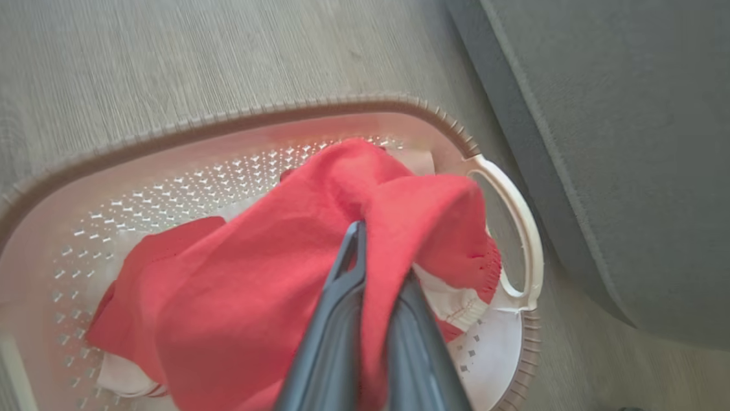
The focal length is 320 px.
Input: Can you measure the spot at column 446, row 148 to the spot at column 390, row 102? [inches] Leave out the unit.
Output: 2.2
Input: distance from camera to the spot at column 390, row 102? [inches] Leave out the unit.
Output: 7.9
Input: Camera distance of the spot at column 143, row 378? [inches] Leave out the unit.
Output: 8.6
